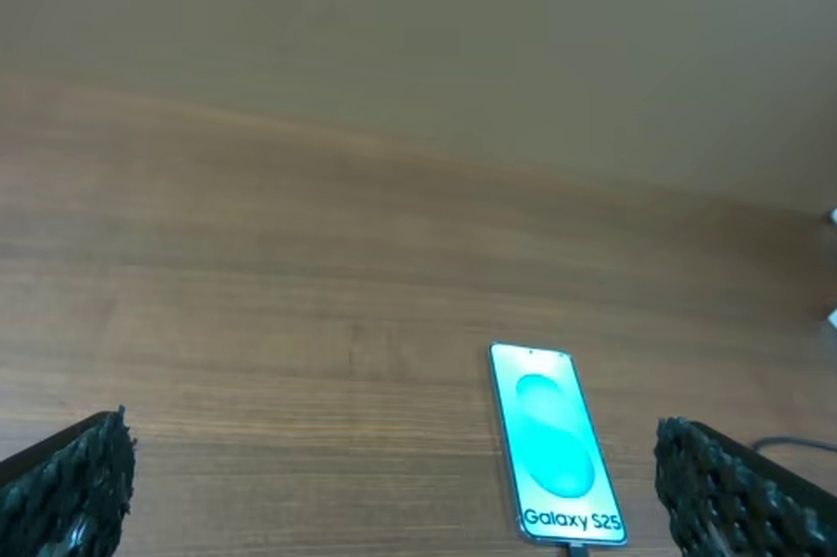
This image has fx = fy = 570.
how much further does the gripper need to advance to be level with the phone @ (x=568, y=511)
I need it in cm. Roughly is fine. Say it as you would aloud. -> seventeen centimetres
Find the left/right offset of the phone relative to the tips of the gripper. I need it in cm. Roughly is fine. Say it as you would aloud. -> right by ten centimetres
